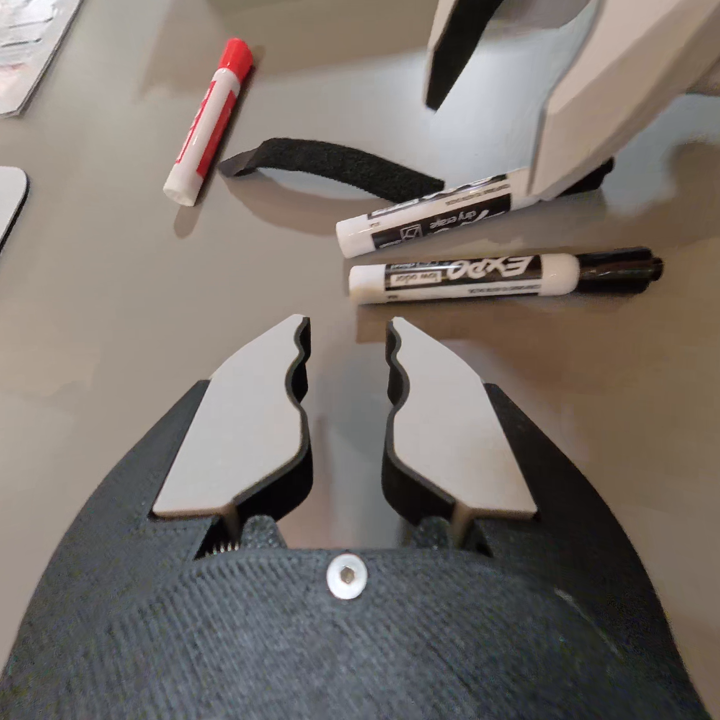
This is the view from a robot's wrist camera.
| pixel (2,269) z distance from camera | 10 in |
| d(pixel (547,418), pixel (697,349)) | 2 in |
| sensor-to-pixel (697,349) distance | 5 in |
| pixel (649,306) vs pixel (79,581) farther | pixel (649,306) |
